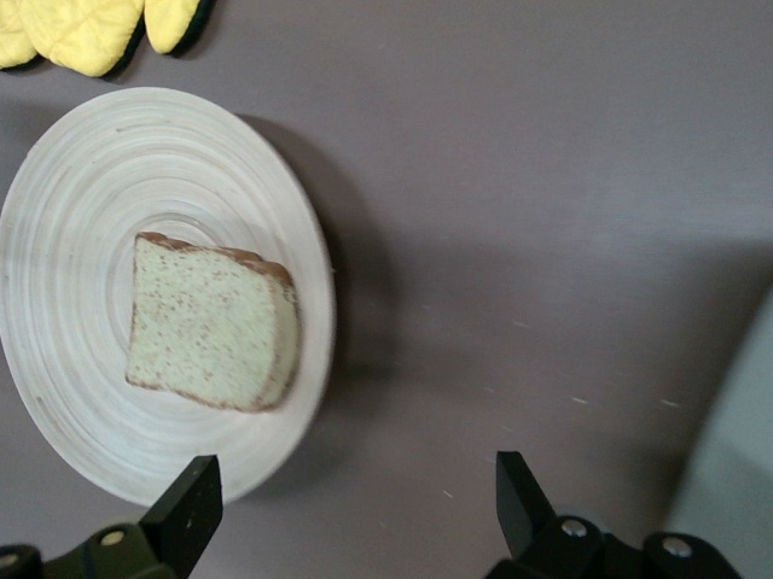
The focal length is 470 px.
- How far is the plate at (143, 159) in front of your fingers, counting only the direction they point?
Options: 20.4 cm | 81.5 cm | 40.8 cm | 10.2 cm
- 20.4 cm
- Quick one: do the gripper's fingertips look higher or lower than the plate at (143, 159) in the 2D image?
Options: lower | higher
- lower
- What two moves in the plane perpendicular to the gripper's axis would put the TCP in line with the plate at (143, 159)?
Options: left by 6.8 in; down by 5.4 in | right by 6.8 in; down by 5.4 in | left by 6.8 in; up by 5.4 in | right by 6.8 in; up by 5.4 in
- left by 6.8 in; up by 5.4 in
